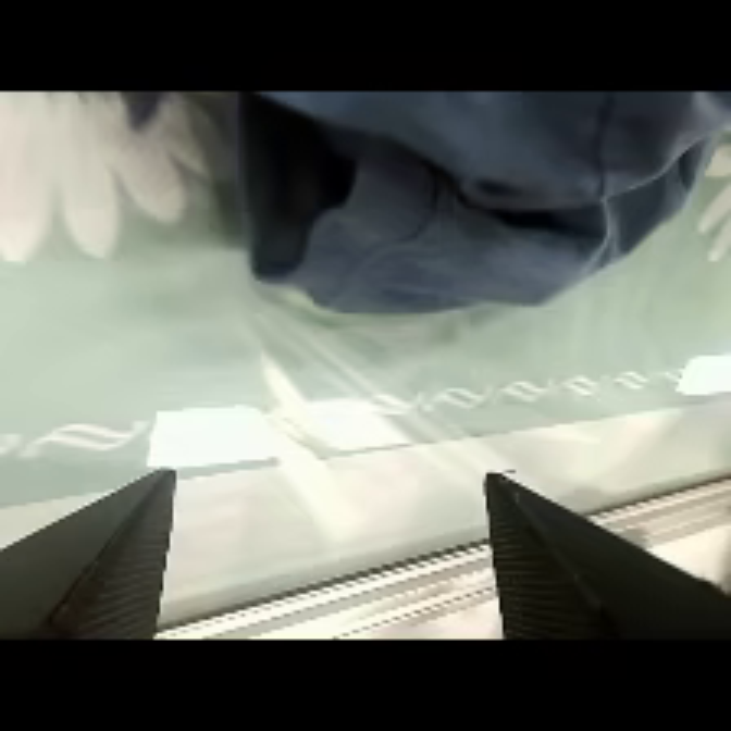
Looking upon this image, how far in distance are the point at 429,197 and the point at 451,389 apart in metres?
0.12

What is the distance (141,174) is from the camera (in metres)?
0.21

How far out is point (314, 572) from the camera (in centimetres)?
30.6

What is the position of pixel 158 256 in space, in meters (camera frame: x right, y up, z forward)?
(-0.051, 0.034, 0.219)

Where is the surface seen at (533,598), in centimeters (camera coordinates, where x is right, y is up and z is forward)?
(2.4, -2.7, 9.7)

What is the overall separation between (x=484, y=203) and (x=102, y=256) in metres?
0.10

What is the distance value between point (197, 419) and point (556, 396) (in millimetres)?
169

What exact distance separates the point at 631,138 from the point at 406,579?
213 millimetres

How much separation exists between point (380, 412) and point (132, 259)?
0.366ft

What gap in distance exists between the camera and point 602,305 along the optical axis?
33.3 cm

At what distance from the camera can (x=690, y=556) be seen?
0.48 m

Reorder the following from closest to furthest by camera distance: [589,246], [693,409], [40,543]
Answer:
1. [40,543]
2. [589,246]
3. [693,409]

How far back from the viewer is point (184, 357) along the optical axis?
0.771 ft

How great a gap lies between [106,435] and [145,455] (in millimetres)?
15

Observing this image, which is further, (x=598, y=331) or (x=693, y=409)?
(x=693, y=409)

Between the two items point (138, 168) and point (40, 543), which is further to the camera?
point (138, 168)

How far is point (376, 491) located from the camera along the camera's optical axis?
305mm

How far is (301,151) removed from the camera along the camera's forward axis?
0.685 feet

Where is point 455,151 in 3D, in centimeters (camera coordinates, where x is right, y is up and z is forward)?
(2.8, 5.4, 18.8)

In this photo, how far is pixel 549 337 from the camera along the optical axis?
32.3 cm

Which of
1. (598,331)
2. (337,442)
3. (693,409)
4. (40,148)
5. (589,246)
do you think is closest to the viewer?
(40,148)

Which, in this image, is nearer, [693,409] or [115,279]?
[115,279]

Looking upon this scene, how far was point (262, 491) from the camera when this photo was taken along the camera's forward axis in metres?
0.27
